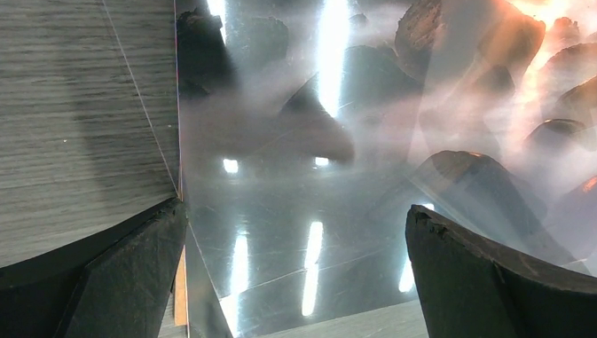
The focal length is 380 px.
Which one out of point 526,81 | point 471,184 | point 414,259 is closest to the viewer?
point 414,259

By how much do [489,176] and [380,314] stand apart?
0.347ft

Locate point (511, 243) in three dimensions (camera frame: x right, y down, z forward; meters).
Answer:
(0.137, 0.048, 0.246)

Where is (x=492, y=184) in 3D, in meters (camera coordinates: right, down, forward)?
(0.107, 0.008, 0.210)

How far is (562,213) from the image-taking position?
250 mm

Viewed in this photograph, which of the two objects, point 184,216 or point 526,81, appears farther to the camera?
point 526,81

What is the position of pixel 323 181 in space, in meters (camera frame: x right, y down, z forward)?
(0.011, 0.005, 0.170)

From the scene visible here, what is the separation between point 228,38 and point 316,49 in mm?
32

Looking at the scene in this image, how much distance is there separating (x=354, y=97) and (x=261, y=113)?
0.126 ft

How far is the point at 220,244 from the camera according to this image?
0.554 ft

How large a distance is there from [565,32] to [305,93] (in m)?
0.128

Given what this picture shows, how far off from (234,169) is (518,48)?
0.136 metres

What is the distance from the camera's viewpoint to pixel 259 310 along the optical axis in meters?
0.199

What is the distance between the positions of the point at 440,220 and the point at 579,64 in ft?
0.439

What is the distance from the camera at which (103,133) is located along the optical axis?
131mm

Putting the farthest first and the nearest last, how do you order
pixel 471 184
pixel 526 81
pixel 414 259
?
pixel 471 184 > pixel 526 81 > pixel 414 259

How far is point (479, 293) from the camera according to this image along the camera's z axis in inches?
3.42

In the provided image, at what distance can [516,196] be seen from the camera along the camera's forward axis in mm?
224

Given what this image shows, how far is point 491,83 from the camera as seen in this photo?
0.174m

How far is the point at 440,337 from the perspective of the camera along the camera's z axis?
0.111 m

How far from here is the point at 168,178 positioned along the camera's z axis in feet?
0.483

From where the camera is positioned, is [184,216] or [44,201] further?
[184,216]
